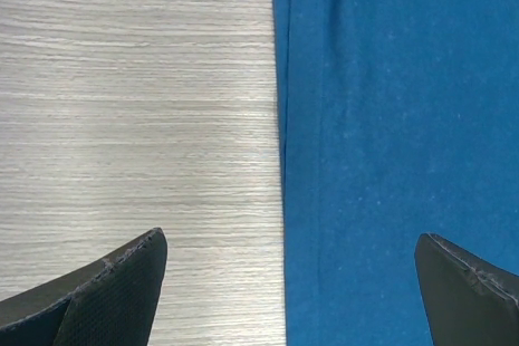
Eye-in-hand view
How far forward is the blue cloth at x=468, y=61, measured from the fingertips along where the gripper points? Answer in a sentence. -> The blue cloth at x=468, y=61 lies ahead of the gripper tips, along the gripper axis, by 195 mm.
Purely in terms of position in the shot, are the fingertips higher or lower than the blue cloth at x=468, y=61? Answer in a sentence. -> In the shot, the fingertips appear lower than the blue cloth at x=468, y=61.
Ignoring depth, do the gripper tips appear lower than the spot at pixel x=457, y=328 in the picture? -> No.
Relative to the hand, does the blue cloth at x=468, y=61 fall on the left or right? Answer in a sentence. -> Relative to the end effector, the blue cloth at x=468, y=61 falls on the right.
